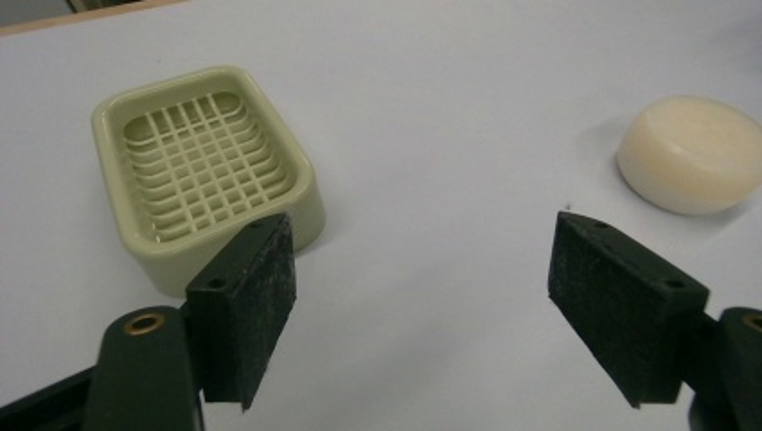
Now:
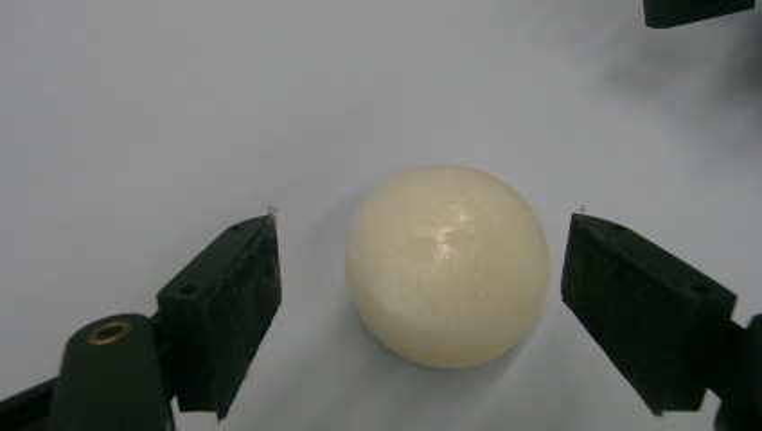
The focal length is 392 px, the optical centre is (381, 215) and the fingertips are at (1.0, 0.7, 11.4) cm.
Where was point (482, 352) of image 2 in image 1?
[731, 195]
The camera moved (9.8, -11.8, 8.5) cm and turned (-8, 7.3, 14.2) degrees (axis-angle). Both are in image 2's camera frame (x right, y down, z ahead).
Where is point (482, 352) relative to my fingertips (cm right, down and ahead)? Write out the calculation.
Match in image 1: (731, 195)
Lens distortion: small
Without the rotation = (731, 195) rotated by (8, -7.3, -14.2) degrees = (639, 70)
Parallax in y = 70 − 352 = -282 px
Pixels from centre = 70 − 215 = -145 px
Depth = (focal length × move down − pixels from centre × move ahead) / parallax = (392 × (-11.8) − (-145) × 8.5) / (-282) = (-4625.6 − (-1232.5)) / (-282) = -3393.1 / (-282) = 12.0 cm
Right of the camera = (x − centre x) × depth / focal length = (482 − 381) × 12.0 / 392 = 3.1 cm
Down from the camera = (y − centre y) × depth / focal length = (352 − 215) × 12.0 / 392 = 4.2 cm
From the fingertips = (right, down, depth) − fingertips = (3.1, 4.2, 12.0) − (1.0, 0.7, 11.4) = (2.1, 3.5, 0.6) cm
Would the fingertips close on that exact spot? no
